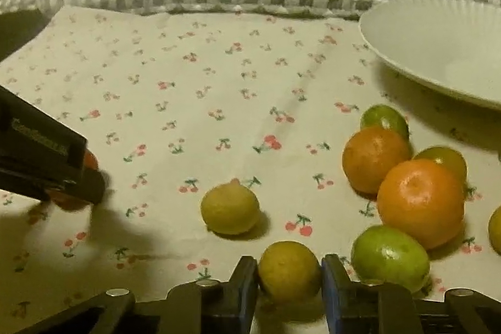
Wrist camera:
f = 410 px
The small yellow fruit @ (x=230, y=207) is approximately 1.1 inches in width.
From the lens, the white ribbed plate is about 13.5 inches away.
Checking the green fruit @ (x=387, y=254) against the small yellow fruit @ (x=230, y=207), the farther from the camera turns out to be the small yellow fruit.
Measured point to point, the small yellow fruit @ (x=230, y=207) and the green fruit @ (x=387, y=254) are 3.0 inches apart.
